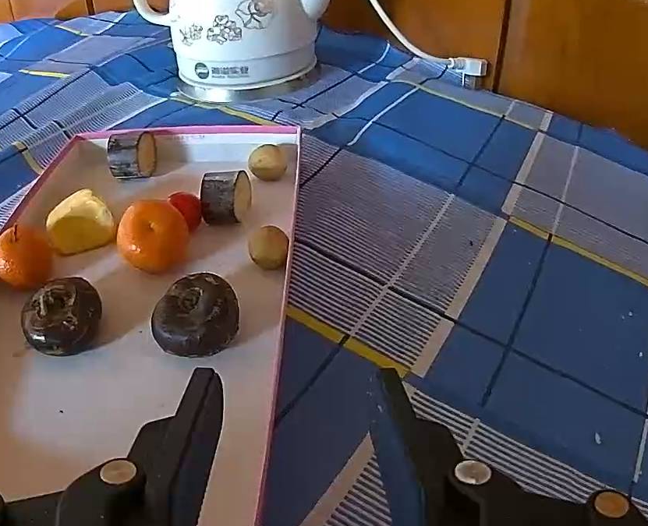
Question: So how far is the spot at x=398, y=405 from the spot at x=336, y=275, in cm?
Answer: 17.8 centimeters

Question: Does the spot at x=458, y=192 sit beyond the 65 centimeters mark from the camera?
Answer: No

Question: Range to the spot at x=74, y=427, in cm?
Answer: 19.8 centimeters

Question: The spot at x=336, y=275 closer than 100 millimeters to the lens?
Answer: No

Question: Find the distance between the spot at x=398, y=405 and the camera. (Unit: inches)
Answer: 4.1 inches

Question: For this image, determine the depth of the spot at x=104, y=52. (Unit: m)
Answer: 0.587 meters

